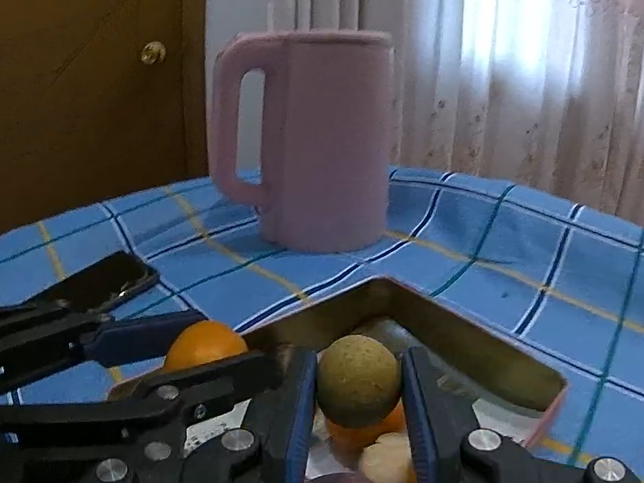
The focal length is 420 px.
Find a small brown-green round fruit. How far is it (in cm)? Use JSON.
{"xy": [359, 371], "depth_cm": 10.7}
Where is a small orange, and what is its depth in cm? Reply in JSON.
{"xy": [207, 340], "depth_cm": 15.5}
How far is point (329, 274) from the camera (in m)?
0.369
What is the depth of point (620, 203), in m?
1.361
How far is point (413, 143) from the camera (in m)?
1.080
